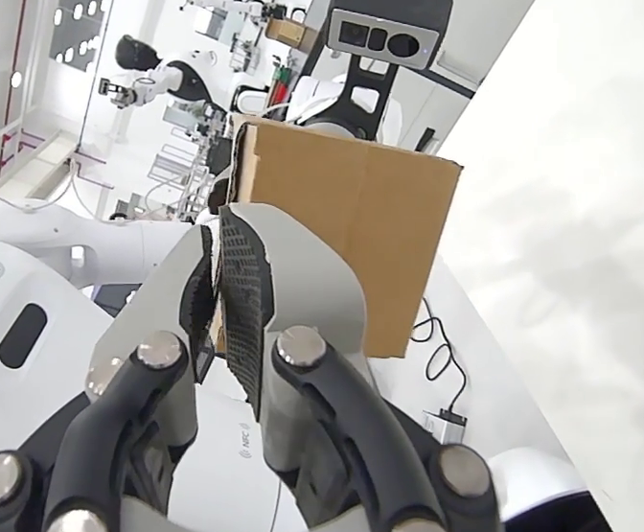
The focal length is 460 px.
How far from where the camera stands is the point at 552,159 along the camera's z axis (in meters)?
0.574

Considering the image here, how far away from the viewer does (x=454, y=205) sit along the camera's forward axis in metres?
0.734

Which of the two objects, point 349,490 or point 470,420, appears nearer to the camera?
point 349,490

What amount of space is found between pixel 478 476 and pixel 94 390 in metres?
0.066

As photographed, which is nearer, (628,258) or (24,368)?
(24,368)

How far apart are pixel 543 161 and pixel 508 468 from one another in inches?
25.45

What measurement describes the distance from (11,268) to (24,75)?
7.113 metres

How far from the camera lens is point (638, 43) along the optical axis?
506mm

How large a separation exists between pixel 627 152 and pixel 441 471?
514mm

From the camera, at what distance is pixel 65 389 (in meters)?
0.349

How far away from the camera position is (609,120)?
51.4cm

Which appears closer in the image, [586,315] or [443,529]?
[443,529]

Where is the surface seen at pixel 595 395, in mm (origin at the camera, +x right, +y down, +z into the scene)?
(234, 112, 431)

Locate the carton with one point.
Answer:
[364, 226]

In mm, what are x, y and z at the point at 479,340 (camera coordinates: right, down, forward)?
(513, 250, 1636)

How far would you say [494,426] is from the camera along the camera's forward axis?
1.468 m

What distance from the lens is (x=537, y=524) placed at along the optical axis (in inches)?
34.52

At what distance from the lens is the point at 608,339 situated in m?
0.438
